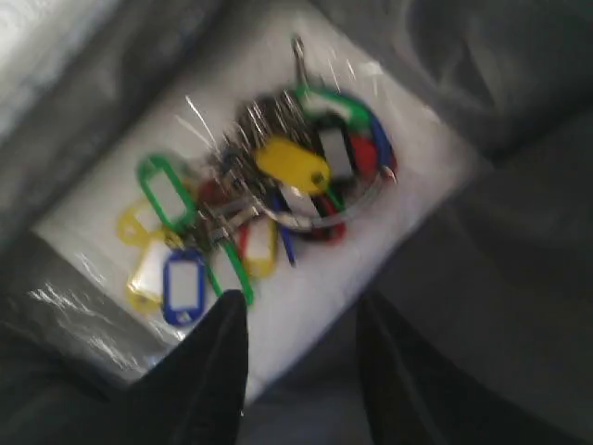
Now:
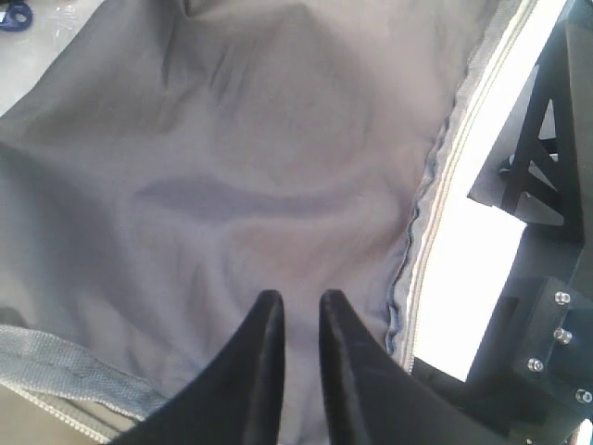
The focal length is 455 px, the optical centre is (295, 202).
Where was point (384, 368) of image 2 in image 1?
on the gripper
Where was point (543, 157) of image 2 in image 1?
out of view
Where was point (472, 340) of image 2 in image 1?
out of view
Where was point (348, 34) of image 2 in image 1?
out of view
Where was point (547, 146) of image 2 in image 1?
out of view
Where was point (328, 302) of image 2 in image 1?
on the gripper
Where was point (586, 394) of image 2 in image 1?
out of view
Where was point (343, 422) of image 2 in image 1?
on the gripper
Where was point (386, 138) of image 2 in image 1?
out of view
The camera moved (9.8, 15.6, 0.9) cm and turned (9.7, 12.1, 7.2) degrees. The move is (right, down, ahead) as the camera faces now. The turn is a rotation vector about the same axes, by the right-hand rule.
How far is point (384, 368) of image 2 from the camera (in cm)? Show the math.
Match in image 1: it moves with the camera, so can't triangulate
Depth by eye ~ 8.0 cm
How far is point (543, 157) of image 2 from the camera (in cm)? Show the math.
Match in image 1: out of view, so can't triangulate
Depth by eye ~ 44.6 cm
